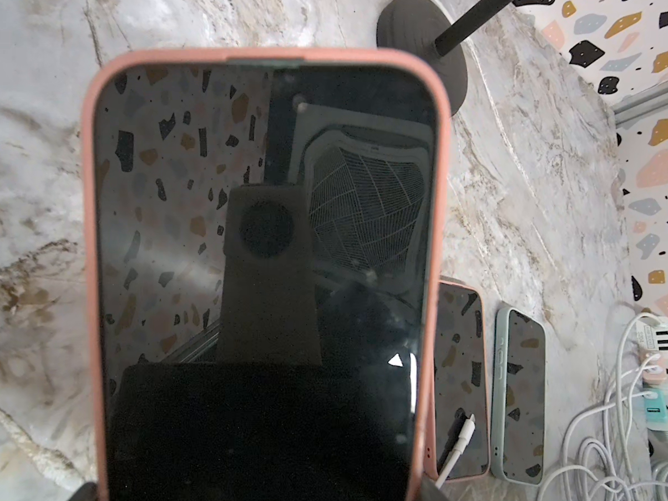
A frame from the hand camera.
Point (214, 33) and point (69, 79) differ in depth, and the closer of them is point (69, 79).
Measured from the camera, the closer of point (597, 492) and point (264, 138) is point (264, 138).
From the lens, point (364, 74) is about 0.078 m away.
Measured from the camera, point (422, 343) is 0.083 m away.
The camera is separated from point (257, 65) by 0.074 m.
